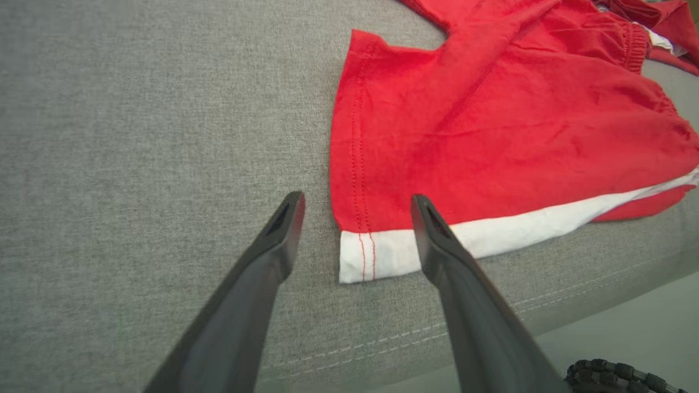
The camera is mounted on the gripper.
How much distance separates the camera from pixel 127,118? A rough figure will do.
approx. 0.12 m

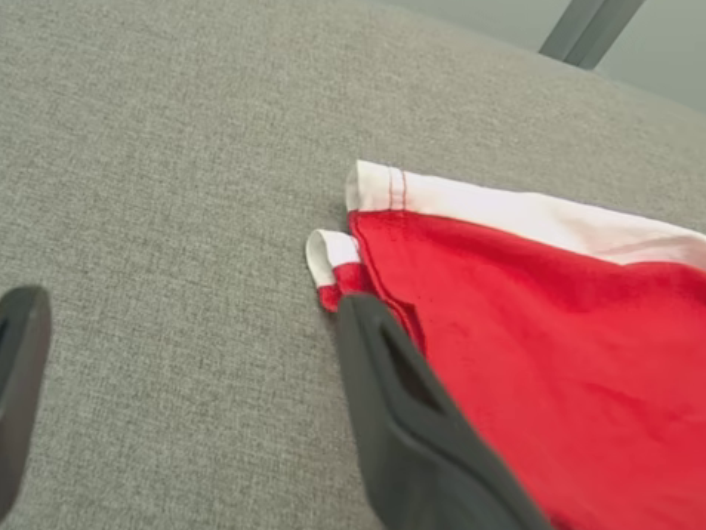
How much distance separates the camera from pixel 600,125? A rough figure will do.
approx. 0.39 m

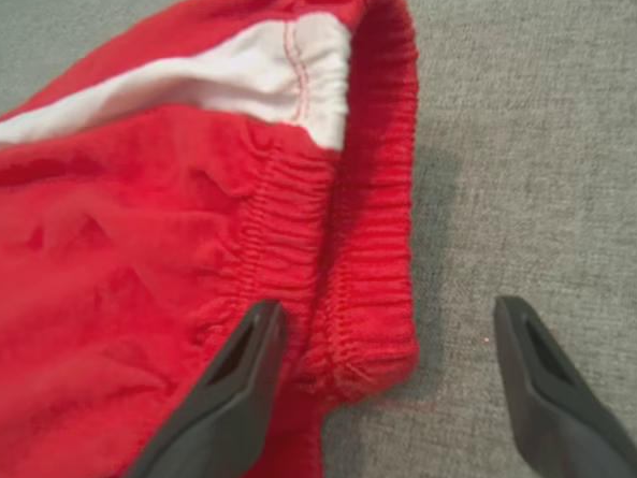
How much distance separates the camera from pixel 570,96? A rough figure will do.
approx. 0.13 m

